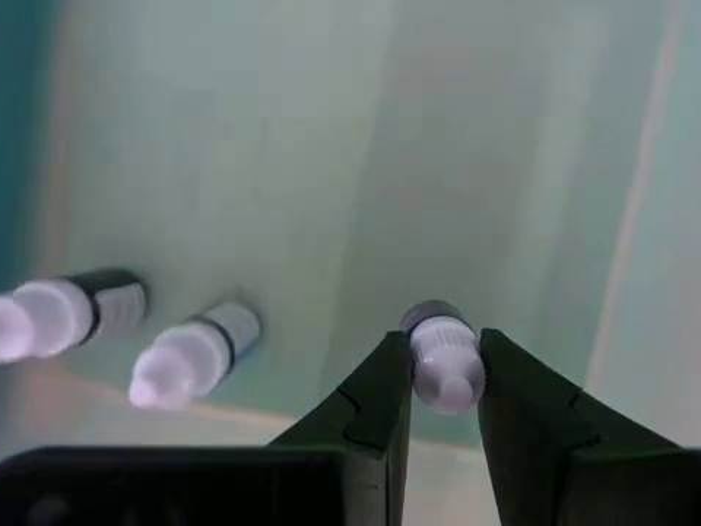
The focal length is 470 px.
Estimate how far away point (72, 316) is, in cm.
11.2
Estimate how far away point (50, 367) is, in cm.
14.6
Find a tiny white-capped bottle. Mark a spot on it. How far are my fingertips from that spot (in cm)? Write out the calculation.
Where the fingertips would meet: at (446, 350), depth ≈ 11.0 cm
Tiny white-capped bottle: at (66, 311), depth ≈ 11.1 cm
Ahead = object depth − fingertip depth = 11.1 − 11.0 = 0.1 cm
Right of the fingertips ≈ -9.0 cm
Down from the fingertips ≈ -0.8 cm
Distance = √(ahead² + right² + down²) = √(0.1² + (-9.0)² + (-0.8)²) = 9.0 cm
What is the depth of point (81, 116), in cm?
13.4
